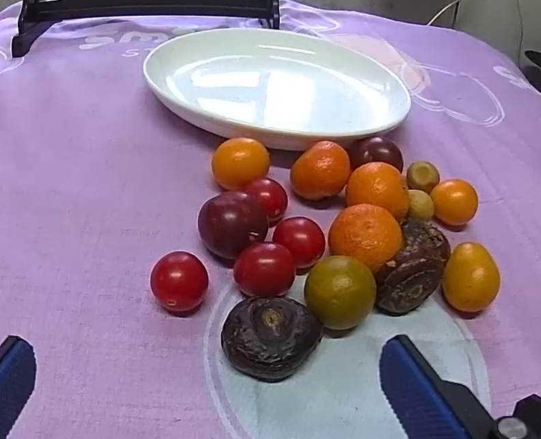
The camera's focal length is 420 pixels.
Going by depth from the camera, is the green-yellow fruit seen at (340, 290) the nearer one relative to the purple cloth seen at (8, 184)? Yes
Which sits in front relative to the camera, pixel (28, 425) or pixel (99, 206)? For pixel (28, 425) versus pixel (99, 206), closer to the camera is pixel (28, 425).
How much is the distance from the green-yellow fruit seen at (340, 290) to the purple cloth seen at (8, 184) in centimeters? A straight line from the green-yellow fruit seen at (340, 290) to the purple cloth seen at (8, 184) would be 24.0 centimeters long.
